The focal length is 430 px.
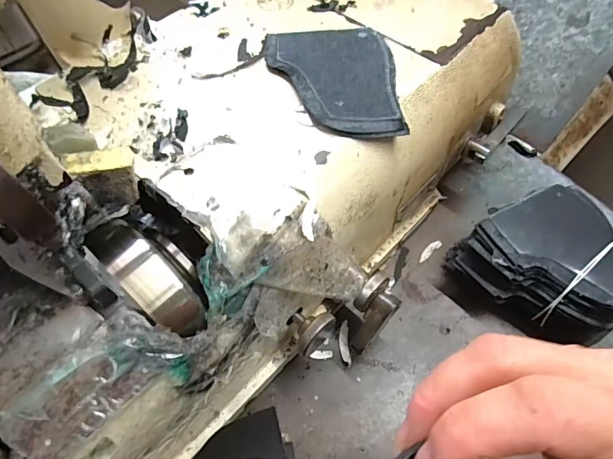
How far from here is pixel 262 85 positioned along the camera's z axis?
315 millimetres

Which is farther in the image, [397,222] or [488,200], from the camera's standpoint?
[488,200]

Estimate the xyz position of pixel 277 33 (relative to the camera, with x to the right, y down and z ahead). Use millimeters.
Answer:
(-23, -162, 353)

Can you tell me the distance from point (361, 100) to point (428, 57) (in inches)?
3.03

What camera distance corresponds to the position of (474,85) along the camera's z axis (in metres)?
0.349

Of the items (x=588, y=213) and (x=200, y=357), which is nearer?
(x=200, y=357)

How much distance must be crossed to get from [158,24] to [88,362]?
10.69 inches

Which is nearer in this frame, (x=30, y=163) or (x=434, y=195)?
(x=30, y=163)

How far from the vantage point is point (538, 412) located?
0.115 metres

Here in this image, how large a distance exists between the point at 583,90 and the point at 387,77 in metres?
0.252

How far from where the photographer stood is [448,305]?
14.60 inches

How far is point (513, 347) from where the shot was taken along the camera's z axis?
0.460 ft

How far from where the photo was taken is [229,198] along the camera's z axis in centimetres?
26.3

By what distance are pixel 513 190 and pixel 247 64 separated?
28.6 cm

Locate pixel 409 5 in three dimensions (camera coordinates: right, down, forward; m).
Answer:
(0.090, -0.196, 0.369)

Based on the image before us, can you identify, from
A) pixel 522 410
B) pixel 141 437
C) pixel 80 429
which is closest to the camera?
pixel 522 410

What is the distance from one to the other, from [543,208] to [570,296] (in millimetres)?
72

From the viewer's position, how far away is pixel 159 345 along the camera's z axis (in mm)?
228

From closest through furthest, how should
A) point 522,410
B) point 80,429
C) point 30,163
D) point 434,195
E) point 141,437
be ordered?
point 522,410 < point 30,163 < point 80,429 < point 141,437 < point 434,195

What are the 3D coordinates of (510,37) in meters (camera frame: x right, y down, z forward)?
(0.180, -0.168, 0.368)

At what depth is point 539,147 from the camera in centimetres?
45.6

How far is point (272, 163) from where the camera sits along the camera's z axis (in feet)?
0.908

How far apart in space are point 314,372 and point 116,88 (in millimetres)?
262
